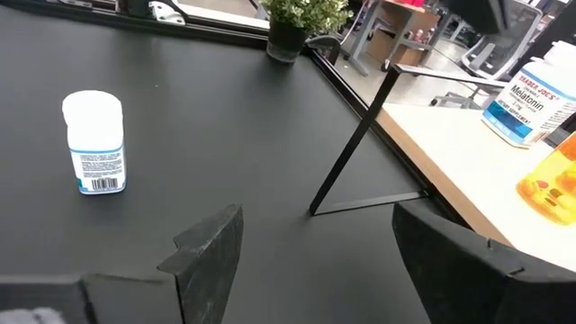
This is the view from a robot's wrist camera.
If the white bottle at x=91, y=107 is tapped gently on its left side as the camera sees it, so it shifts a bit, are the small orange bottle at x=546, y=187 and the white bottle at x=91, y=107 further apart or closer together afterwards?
Closer together.
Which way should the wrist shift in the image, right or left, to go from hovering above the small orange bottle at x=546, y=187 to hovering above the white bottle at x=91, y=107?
Left.
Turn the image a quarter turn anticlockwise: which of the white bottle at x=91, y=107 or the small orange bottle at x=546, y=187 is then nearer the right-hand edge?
The small orange bottle.
